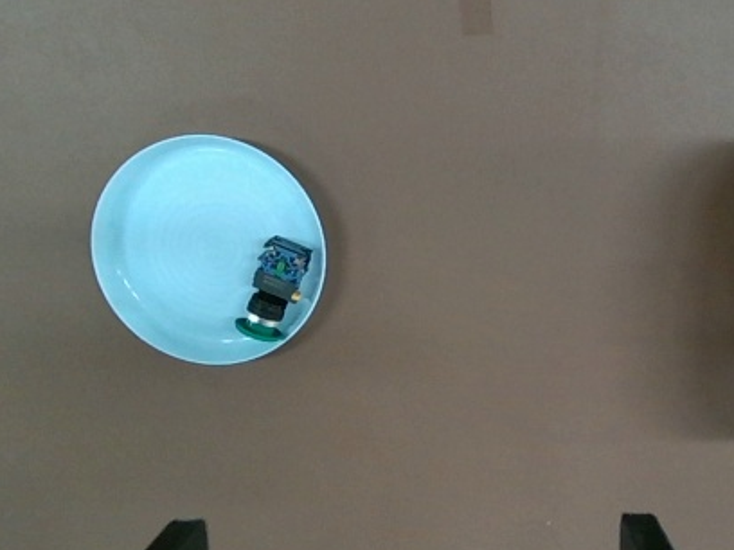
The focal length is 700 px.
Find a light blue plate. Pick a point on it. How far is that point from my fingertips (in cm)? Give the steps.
Where the fingertips would meet: pixel (419, 528), depth ≈ 16.4 cm
Light blue plate: pixel (187, 212), depth ≈ 55.6 cm
Ahead = object depth - fingertip depth = 55.6 - 16.4 = 39.2 cm
Right of the fingertips ≈ -20.9 cm
Down from the fingertips ≈ -10.4 cm
Straight-line distance = √(ahead² + right² + down²) = √(39.2² + (-20.9)² + (-10.4)²) = 45.6 cm
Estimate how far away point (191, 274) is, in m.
0.566
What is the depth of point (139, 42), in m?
0.532
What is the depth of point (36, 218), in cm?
56.0
